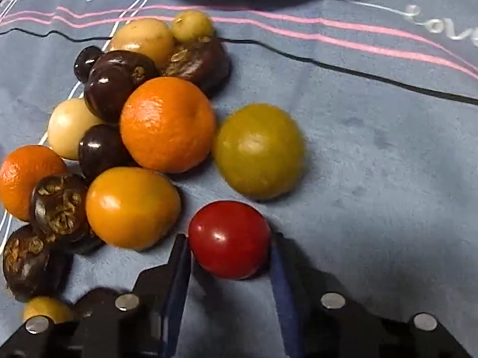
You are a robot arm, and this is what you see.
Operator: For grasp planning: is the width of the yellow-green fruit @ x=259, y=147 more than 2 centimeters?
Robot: Yes
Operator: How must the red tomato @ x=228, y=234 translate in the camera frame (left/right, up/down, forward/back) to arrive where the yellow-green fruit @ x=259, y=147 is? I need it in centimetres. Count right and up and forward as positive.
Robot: (1.2, 3.1, 1.0)
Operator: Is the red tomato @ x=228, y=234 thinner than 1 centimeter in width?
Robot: No
